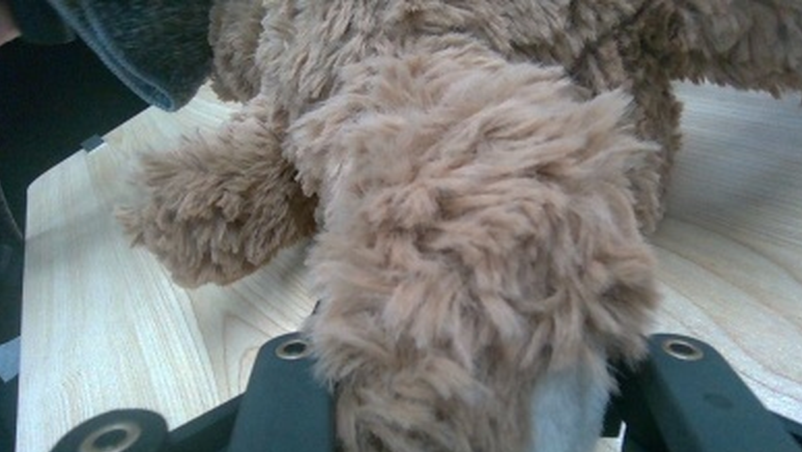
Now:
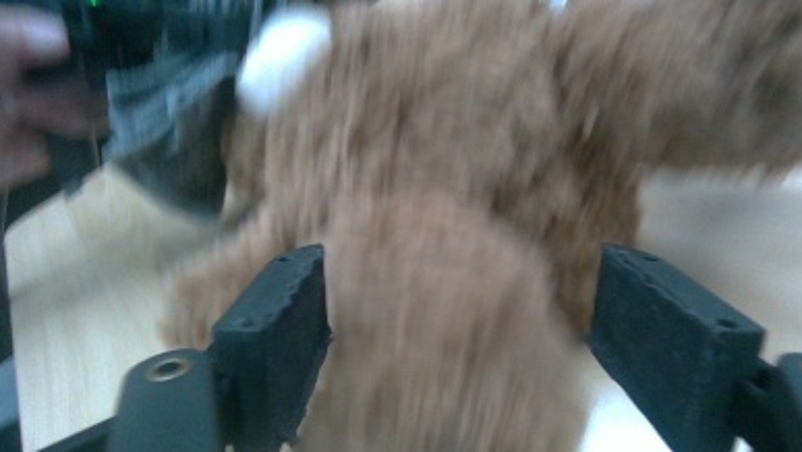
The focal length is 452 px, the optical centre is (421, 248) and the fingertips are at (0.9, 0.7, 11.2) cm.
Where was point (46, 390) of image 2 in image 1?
[46, 330]
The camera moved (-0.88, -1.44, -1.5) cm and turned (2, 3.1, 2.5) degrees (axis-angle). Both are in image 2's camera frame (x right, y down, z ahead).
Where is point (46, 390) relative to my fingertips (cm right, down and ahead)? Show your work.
In image 1: (46, 330)
Lens distortion: small
Corrected for the turn = (46, 330) rotated by (-2, -3.1, -2.5) degrees = (4, 369)
Shift in x = 4 - 46 = -42 px
Pixels from centre = 4 - 421 = -417 px
Depth = (focal length · move right - pixels from centre · move ahead) / shift = (452 · (-0.88) - (-417) · (-1.5)) / (-42) = (-397.76 - 625.5) / (-42) = -1023.26 / (-42) = 24.4 cm
Right of the camera ≈ -20.5 cm
Down from the camera ≈ 7.7 cm
Offset = (right, down, depth) - fingertips = (-20.5, 7.7, 24.4) - (0.9, 0.7, 11.2) = (-21.4, 7.0, 13.2) cm
Between the fingers? no
